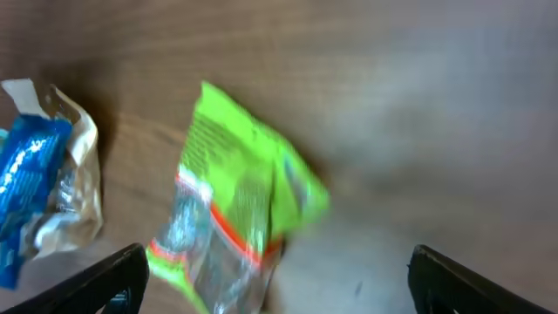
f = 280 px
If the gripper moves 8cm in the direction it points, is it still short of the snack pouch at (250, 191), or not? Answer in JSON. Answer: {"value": true}
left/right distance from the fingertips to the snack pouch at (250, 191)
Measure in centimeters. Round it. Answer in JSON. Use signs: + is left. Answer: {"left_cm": 2}
